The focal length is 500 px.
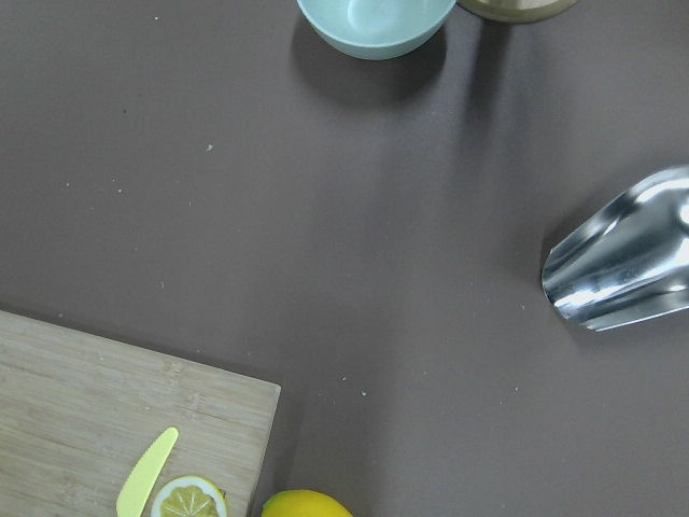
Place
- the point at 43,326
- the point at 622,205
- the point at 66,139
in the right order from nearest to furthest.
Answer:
the point at 622,205 < the point at 43,326 < the point at 66,139

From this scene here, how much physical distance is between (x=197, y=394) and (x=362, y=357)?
0.439 ft

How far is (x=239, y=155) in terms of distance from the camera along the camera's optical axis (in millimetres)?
437

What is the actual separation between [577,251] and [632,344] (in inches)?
3.32

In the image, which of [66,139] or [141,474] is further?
[66,139]

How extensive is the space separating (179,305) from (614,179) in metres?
0.374

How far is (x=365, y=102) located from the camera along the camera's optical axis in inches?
17.02

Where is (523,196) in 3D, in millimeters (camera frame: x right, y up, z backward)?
(145, 49, -407)

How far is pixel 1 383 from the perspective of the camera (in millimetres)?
409

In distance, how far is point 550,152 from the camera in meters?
0.409

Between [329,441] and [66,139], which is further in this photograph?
[66,139]

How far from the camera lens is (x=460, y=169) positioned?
0.415 metres

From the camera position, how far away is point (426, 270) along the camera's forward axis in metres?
0.407

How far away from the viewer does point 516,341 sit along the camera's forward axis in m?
0.391

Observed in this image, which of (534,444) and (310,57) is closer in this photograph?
(534,444)

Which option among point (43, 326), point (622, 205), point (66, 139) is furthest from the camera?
point (66, 139)

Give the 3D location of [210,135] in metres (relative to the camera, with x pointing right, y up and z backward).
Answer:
(-0.120, 0.108, -0.443)

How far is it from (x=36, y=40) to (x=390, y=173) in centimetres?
36.6

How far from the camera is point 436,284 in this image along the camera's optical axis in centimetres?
40.4

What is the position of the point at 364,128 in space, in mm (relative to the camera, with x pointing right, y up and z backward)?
(16, 111, -429)

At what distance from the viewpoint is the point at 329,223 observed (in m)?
0.421

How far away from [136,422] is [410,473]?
0.219 m

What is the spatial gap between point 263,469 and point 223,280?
15.6cm
